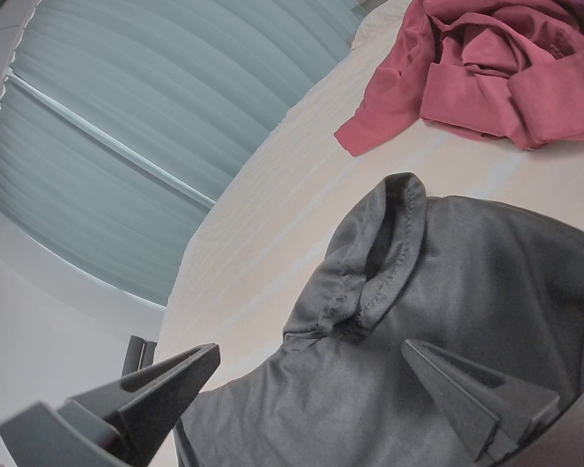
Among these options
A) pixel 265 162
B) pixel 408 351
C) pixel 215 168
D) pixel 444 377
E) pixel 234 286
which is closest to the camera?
pixel 444 377

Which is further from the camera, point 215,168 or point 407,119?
point 215,168

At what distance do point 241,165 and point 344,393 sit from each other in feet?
4.61

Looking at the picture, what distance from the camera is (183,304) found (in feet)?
2.03

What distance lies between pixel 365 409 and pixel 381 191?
14.2 centimetres

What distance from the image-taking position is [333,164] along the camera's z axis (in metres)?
0.28

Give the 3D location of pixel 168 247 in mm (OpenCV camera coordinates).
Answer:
(-1132, 109, 1629)

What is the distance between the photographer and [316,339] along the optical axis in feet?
0.47

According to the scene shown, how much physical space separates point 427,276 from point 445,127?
0.512ft

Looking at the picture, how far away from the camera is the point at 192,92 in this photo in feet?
3.24

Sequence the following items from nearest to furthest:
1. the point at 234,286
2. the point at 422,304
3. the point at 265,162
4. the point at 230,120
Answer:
1. the point at 422,304
2. the point at 234,286
3. the point at 265,162
4. the point at 230,120

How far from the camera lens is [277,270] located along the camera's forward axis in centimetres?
25.4

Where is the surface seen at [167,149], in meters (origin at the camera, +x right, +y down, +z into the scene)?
(-0.841, -0.575, 1.158)

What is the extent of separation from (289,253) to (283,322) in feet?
0.29

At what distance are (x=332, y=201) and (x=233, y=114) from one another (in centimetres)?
121.0

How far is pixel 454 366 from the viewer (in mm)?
48

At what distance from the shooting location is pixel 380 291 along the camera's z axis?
11.7 cm

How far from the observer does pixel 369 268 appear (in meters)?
0.13

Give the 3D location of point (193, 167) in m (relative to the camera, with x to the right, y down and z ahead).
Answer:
(-0.691, -0.466, 1.270)

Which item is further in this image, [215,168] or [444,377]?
[215,168]

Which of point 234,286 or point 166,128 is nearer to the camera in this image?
point 234,286

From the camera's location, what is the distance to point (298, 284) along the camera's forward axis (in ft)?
0.68

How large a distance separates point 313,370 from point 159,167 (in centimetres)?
155.6
